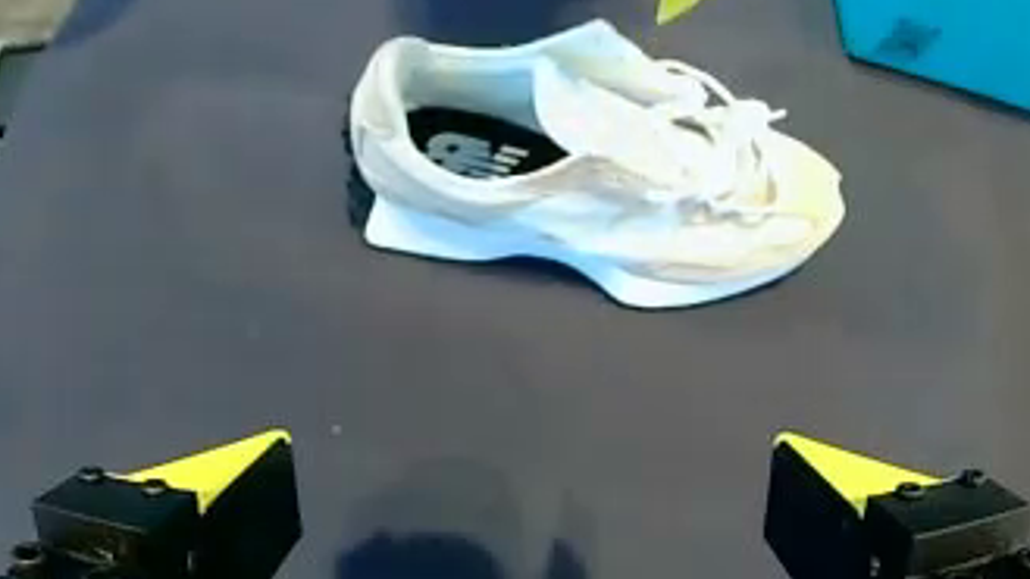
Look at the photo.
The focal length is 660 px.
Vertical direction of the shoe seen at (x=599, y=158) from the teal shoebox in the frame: down
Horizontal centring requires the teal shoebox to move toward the left.
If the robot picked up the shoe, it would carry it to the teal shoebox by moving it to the right in the frame.
